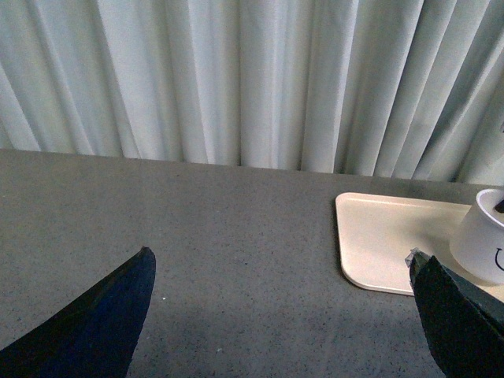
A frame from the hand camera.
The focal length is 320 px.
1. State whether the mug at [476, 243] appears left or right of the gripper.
Easy: right.
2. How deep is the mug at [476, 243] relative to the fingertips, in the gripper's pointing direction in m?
0.202 m along the approach axis.
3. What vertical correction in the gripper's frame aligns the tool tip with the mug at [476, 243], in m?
Move 0.158 m down.
